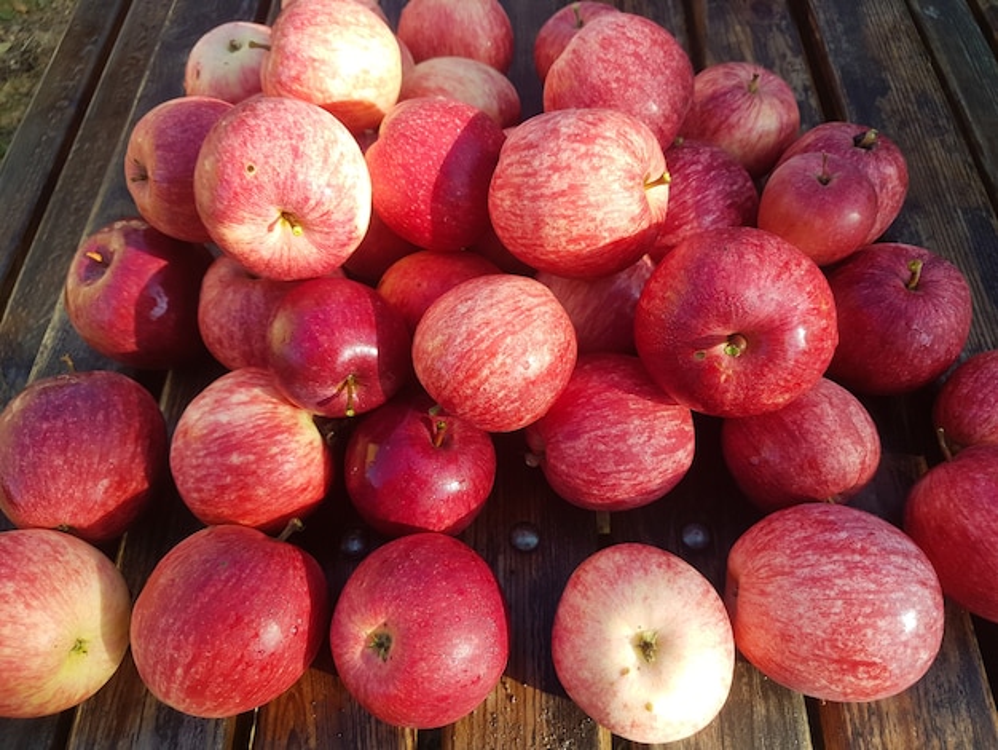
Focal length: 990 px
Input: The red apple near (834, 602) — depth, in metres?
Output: 0.326 m.
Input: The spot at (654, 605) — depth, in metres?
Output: 0.327 m.
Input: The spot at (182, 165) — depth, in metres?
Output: 0.399 m.
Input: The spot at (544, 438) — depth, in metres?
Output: 0.375 m.
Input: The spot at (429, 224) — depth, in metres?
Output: 0.395 m.
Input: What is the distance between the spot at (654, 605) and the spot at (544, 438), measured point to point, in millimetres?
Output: 78 mm.
